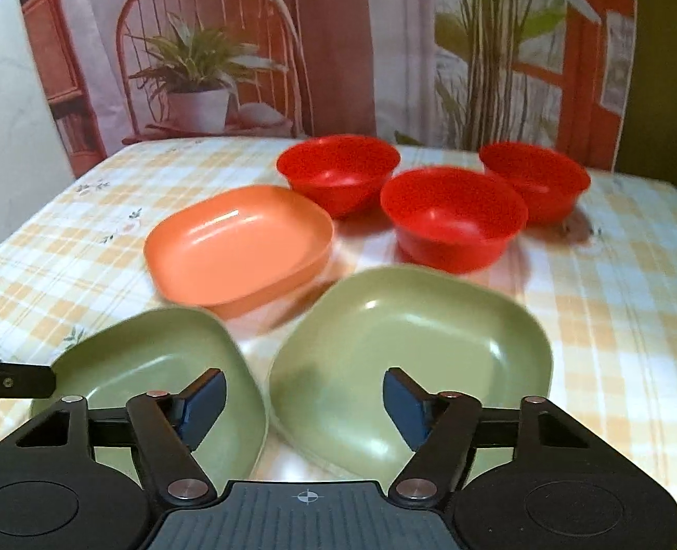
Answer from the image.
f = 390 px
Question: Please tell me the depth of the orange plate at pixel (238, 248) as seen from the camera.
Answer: 34.6 centimetres.

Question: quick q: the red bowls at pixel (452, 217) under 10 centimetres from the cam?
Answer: No.

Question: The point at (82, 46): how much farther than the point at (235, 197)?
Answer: 24.9 centimetres.

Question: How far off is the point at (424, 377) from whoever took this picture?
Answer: 23.3 centimetres.

